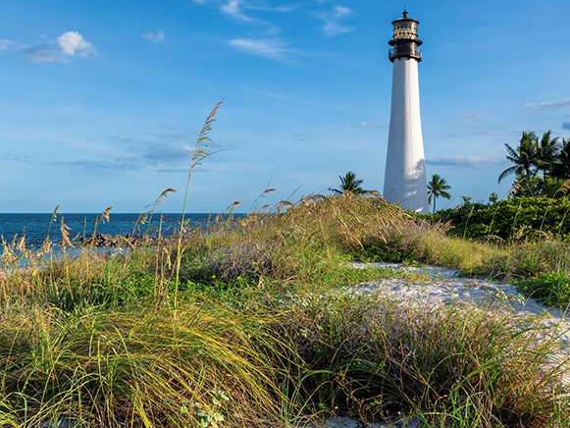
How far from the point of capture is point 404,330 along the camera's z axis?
3199 millimetres

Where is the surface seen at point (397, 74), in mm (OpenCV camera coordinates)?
(5316, -6577, 20643)

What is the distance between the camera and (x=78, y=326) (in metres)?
3.22

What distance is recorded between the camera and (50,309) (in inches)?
154

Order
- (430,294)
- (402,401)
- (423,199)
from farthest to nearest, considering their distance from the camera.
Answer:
(423,199) > (430,294) > (402,401)

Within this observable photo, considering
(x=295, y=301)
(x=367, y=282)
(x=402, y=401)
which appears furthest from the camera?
(x=367, y=282)

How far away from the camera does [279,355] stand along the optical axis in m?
3.23

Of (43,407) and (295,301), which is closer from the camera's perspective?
(43,407)

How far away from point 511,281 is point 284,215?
3.64 meters

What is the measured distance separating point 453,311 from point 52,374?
2.69m

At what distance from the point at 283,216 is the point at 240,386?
192 inches

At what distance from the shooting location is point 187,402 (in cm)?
267

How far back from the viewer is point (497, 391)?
279 cm

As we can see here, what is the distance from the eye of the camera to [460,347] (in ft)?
9.36

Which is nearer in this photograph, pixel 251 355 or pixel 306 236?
pixel 251 355

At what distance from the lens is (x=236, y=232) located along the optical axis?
7074 millimetres

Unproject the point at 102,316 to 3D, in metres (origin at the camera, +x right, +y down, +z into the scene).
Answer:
(-1.30, 0.73, 3.23)

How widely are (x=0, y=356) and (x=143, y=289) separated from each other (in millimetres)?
1933

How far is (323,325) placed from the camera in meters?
3.44

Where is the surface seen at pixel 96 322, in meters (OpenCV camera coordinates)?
(-1.28, 0.74, 3.08)

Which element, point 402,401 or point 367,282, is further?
point 367,282

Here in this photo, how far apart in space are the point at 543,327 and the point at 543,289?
107 inches

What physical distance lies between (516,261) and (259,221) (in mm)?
3852
